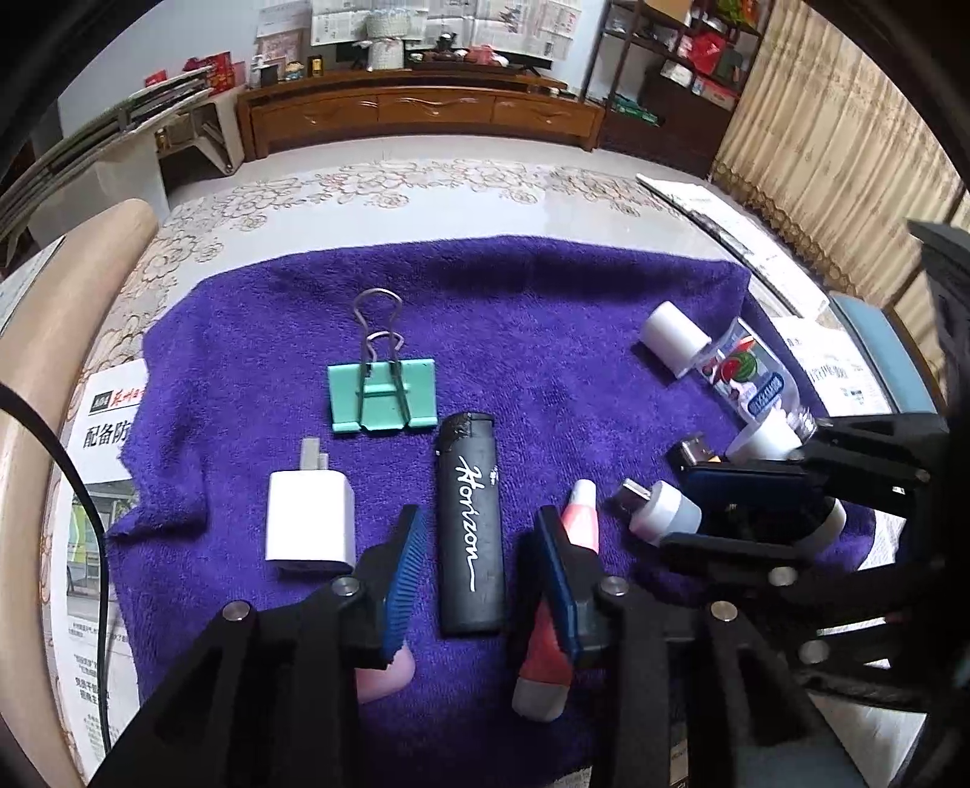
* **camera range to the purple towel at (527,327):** 18.4 cm.
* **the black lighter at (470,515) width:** 2.1 cm.
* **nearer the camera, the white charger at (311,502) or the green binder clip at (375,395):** The white charger.
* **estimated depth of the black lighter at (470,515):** 12.1 cm.
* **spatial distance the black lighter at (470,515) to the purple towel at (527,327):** 10.5 cm.
